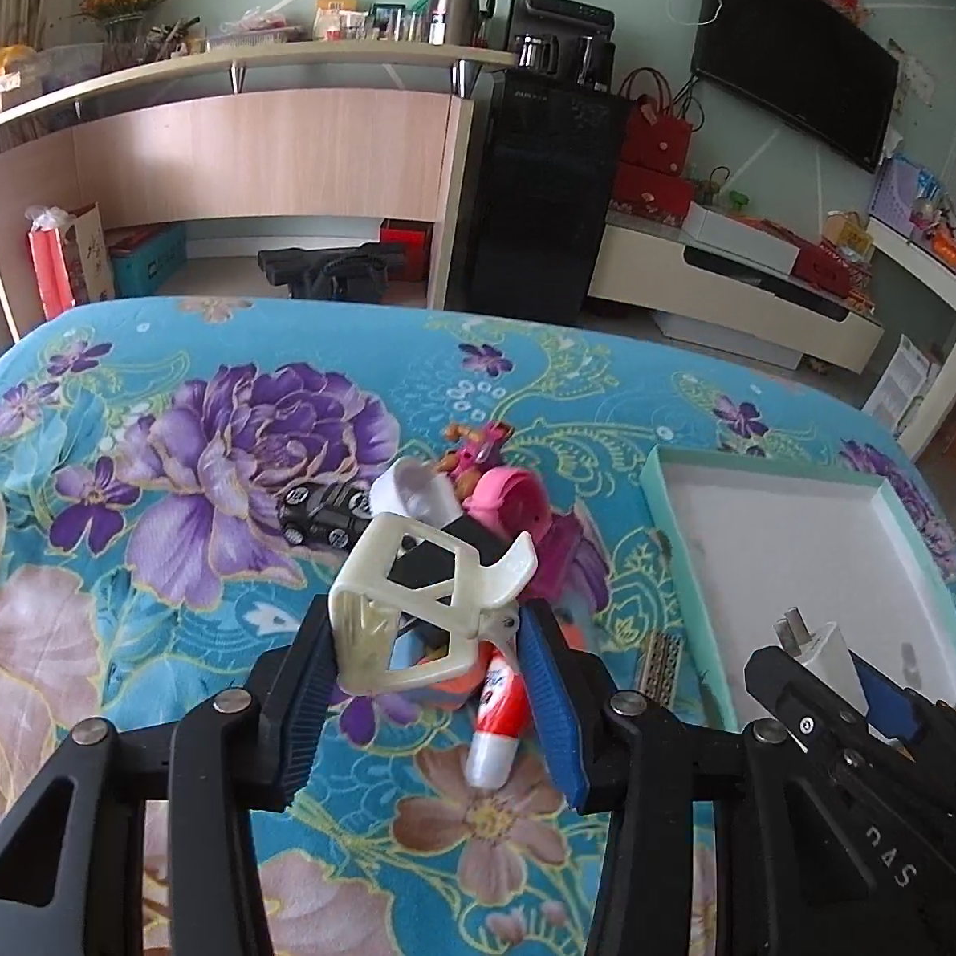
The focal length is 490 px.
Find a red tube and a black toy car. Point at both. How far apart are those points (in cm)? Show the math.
Red tube: pixel (502, 704), depth ≈ 18.7 cm
Black toy car: pixel (324, 515), depth ≈ 25.1 cm
Difference across the image ≈ 11.2 cm
Depth difference = 25.1 - 18.7 = 6.4 cm
Straight-line distance = sqrt(difference across the image^2 + depth difference^2) = sqrt(11.2^2 + 6.4^2) = 12.9 cm
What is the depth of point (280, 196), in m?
1.23
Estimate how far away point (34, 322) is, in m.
1.04
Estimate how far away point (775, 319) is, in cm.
126.9
